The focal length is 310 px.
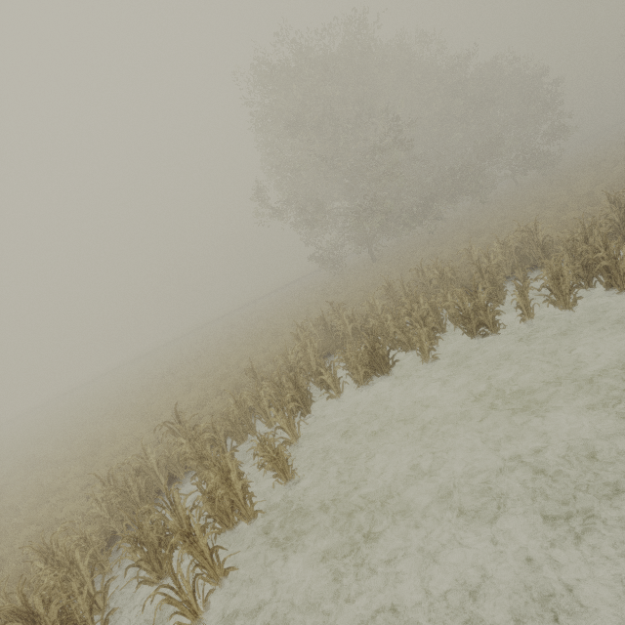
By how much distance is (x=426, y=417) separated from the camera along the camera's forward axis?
25.4ft

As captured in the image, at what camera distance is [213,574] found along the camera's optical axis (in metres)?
5.32

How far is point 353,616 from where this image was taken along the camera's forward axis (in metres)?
4.52

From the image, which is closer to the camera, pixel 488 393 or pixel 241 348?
pixel 488 393

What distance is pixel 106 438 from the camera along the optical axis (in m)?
14.5

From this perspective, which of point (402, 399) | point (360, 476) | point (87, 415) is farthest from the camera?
point (87, 415)

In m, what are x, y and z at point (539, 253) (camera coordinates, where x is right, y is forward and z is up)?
(7.92, 10.90, 2.06)

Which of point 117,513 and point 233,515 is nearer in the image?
point 233,515

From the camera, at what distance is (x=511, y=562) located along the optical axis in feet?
14.0

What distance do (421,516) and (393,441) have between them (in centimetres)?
207

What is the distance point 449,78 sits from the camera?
2525cm

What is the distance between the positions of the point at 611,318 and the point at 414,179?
2190 centimetres

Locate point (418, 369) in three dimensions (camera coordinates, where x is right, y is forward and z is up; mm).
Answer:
(3309, 9758, -1784)

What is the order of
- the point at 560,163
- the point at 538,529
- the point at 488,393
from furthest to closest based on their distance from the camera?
the point at 560,163 → the point at 488,393 → the point at 538,529

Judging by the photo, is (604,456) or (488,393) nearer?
(604,456)

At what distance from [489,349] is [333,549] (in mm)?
6662

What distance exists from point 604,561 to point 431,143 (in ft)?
102

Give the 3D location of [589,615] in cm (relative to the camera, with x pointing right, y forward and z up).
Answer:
(311, 352, -341)

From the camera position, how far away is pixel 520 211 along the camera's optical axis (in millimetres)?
19859

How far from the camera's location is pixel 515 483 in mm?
5254

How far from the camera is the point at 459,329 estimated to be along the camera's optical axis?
10.5 m

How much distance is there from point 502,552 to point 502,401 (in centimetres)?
341

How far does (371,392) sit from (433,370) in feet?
6.41
